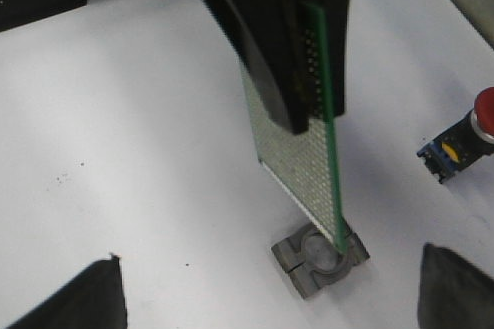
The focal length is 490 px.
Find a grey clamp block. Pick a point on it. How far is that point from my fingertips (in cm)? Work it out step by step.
Where the fingertips would meet: pixel (273, 289), depth ≈ 11.7 cm
Grey clamp block: pixel (304, 254), depth ≈ 30.2 cm
Forward = object depth - fingertip depth = 30.2 - 11.7 = 18.5 cm
Right of the fingertips ≈ 2.0 cm
Down from the fingertips ≈ 2.8 cm
Total distance = sqrt(forward^2 + right^2 + down^2) = sqrt(18.5^2 + 2.0^2 + 2.8^2) = 18.8 cm
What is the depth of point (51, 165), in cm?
30.3
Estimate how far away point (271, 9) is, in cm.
10.9
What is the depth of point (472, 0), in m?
0.41
